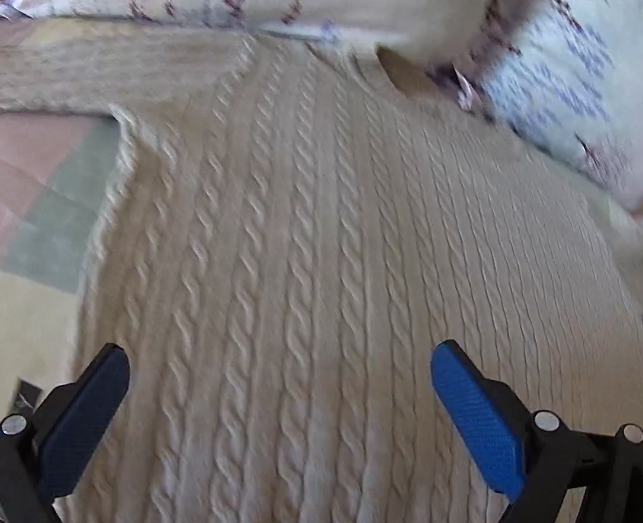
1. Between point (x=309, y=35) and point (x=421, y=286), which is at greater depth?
point (x=309, y=35)
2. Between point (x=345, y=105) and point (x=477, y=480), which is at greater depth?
point (x=345, y=105)
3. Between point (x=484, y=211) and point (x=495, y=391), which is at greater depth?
point (x=484, y=211)
